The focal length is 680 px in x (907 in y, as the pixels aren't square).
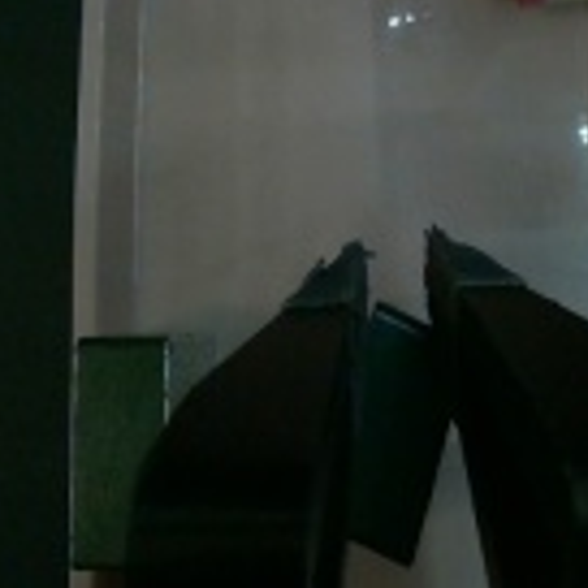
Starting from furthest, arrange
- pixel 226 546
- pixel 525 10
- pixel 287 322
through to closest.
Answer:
pixel 525 10 > pixel 287 322 > pixel 226 546

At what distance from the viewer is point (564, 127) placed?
172mm

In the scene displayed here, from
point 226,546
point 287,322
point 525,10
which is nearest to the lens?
point 226,546

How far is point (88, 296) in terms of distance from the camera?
0.183m

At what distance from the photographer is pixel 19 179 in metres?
0.196

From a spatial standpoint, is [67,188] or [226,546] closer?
[226,546]

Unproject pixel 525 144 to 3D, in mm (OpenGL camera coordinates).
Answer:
(61, 29, -173)

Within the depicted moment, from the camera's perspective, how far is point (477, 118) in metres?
0.176

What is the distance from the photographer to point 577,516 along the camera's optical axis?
0.071 meters

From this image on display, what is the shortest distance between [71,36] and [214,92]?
0.045m

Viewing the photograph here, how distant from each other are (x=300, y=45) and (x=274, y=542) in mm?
131

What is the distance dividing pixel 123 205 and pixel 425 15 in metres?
0.091

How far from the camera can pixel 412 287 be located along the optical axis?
0.176m

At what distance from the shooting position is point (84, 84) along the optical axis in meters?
0.185

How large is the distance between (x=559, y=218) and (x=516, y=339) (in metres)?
0.086

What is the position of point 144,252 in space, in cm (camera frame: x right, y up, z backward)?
(-4.0, 0.9, -18.8)

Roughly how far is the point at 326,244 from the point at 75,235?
0.066 meters

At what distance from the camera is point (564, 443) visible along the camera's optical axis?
7.5 cm

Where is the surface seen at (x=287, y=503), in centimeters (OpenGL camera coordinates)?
(0.0, -1.6, -7.4)

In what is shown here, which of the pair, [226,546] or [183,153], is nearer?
[226,546]

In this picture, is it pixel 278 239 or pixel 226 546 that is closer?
pixel 226 546

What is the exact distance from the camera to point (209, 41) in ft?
0.618

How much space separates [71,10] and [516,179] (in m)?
0.131
